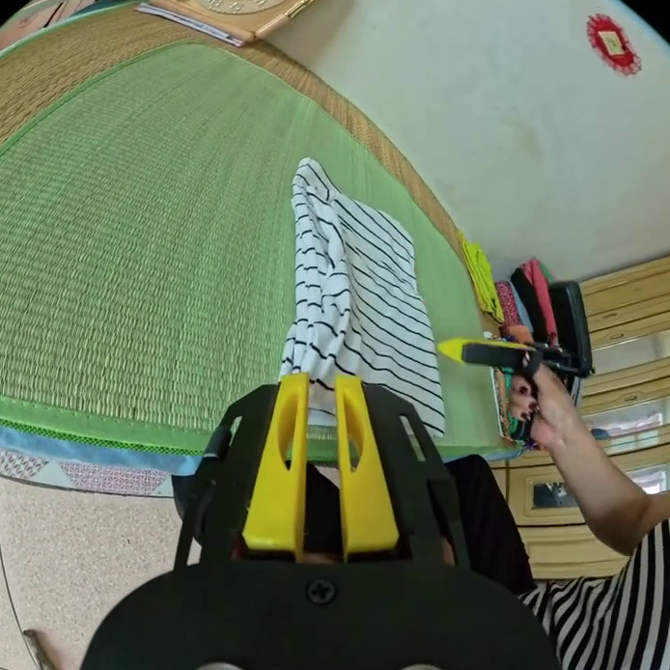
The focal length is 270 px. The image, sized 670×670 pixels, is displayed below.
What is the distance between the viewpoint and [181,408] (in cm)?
13.9

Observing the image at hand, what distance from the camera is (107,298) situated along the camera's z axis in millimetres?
129

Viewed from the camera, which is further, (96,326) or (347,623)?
(96,326)

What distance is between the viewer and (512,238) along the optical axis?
1.072m

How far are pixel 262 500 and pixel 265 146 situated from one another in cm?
38.5

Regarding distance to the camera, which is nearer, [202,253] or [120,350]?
[120,350]

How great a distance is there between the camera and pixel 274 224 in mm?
264

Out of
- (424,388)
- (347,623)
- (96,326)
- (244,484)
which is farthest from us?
(424,388)

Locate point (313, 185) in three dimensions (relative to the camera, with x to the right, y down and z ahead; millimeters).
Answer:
(-24, -186, 315)

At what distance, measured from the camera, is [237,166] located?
25.5 centimetres

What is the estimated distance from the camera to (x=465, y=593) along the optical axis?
3.6 centimetres

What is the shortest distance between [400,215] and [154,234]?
0.493 metres

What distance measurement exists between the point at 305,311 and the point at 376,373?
0.096 meters

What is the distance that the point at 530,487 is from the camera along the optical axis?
108.8cm

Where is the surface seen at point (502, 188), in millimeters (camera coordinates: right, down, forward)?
(622, -575, 855)

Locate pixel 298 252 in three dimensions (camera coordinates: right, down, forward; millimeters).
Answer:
(-34, -80, 257)

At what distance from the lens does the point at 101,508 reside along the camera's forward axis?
1.135ft

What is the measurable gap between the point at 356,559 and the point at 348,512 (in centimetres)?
1.3

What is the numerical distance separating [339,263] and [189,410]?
0.181 metres

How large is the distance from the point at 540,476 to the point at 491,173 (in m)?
1.442

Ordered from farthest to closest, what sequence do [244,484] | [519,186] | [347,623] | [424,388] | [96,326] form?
[519,186] → [424,388] → [96,326] → [244,484] → [347,623]

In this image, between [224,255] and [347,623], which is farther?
[224,255]

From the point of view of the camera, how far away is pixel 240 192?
0.806 feet
